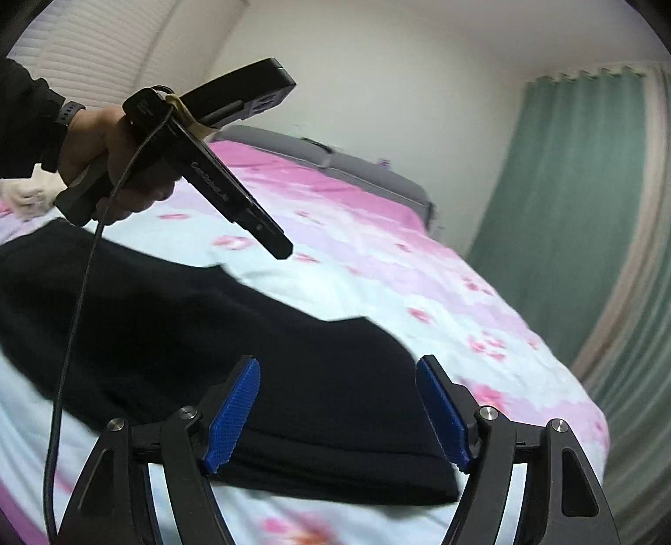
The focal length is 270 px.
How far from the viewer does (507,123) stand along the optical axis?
6.472ft

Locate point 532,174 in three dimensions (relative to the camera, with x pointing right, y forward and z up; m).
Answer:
(1.612, 1.671, 0.833)

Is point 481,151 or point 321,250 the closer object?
point 321,250

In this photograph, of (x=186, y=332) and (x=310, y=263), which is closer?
(x=186, y=332)

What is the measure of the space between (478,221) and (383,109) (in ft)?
4.549

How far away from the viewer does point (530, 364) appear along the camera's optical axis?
46.0 cm

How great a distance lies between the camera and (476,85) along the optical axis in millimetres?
1888

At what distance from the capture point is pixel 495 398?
33.9 cm

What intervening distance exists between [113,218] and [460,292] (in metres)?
0.798

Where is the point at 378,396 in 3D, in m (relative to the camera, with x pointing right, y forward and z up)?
(0.046, 0.261, -0.131)

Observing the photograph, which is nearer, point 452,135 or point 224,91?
point 224,91

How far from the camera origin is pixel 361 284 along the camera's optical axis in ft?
1.738

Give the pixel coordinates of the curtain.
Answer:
[575,211]

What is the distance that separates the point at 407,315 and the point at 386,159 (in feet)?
6.705

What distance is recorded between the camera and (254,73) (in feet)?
0.457

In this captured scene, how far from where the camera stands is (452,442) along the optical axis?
0.221 feet

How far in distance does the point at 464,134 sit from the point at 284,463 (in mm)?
2703

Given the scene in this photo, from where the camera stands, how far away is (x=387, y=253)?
0.781 metres
